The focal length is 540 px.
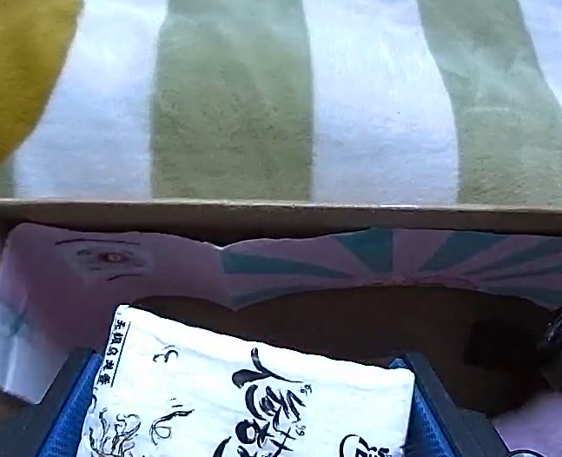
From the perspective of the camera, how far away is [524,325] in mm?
224

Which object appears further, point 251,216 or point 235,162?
point 235,162

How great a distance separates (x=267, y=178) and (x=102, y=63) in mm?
96

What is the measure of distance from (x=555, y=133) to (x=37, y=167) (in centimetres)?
25.1

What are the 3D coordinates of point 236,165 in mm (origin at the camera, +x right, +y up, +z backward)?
(-19, 27, -227)

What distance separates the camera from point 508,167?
0.771ft

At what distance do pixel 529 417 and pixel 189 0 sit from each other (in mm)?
250

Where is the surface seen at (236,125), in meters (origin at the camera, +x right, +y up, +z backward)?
(-0.019, 0.045, -0.231)

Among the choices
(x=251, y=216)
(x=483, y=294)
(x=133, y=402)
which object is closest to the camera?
(x=133, y=402)

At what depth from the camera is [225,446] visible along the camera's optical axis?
0.291ft

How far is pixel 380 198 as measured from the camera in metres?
0.227

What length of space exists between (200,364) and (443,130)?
18.2cm

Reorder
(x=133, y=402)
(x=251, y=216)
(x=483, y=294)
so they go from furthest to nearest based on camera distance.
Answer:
(x=483, y=294)
(x=251, y=216)
(x=133, y=402)

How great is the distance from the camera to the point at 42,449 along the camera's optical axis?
77 mm

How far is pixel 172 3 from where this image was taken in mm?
245

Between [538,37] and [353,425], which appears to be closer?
[353,425]

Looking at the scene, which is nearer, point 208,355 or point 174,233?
point 208,355

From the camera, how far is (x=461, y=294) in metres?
0.227

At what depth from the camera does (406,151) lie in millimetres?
233

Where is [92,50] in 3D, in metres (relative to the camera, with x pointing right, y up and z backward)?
(-0.089, 0.085, -0.234)

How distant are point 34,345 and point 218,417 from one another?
0.091 meters

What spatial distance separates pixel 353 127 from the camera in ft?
0.767

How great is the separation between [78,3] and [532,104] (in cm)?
23.8
